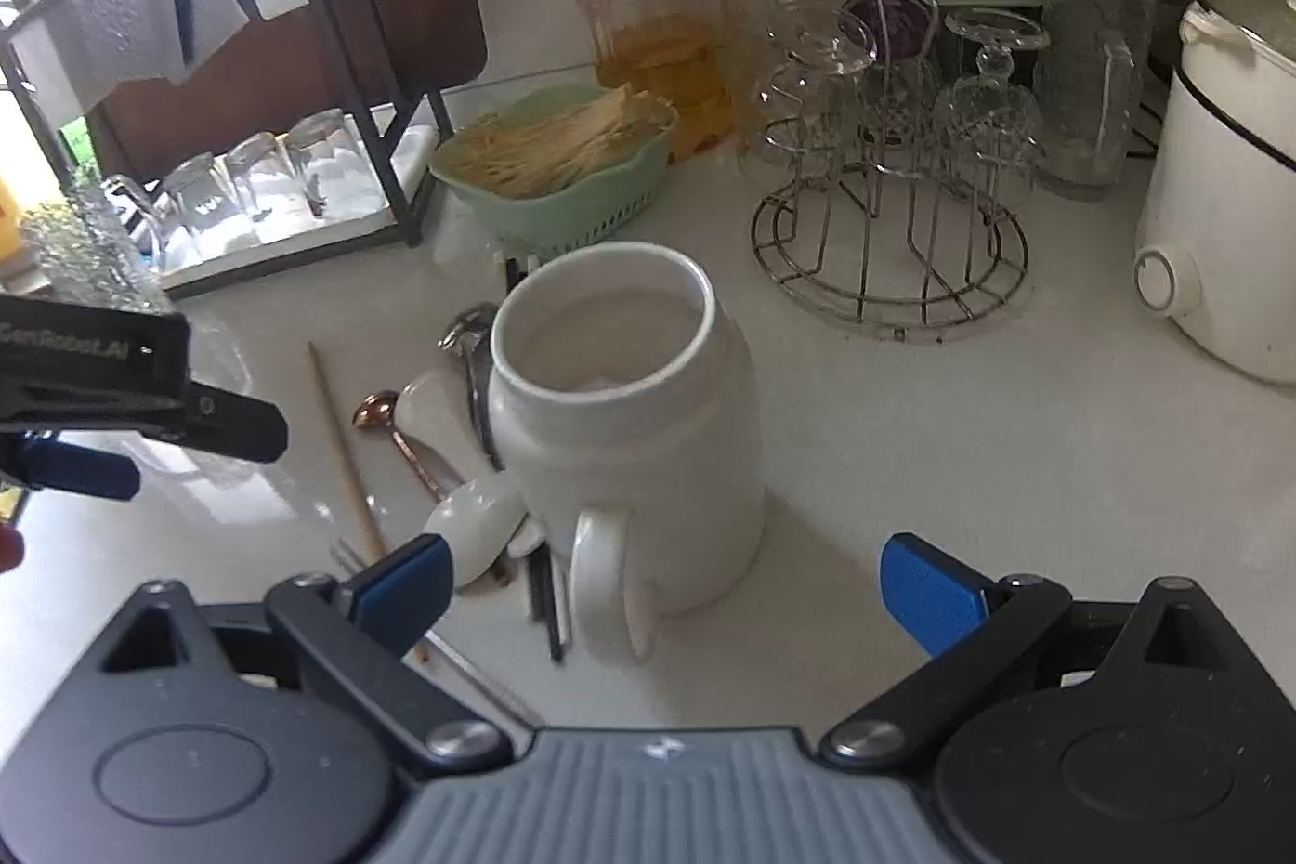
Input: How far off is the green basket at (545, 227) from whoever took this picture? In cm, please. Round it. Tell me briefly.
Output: The distance from the camera to the green basket at (545, 227) is 39 centimeters.
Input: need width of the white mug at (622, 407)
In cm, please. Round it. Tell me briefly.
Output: The width of the white mug at (622, 407) is 8 centimeters.
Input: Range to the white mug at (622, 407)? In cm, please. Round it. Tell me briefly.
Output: From where the picture was taken, the white mug at (622, 407) is about 18 centimeters away.
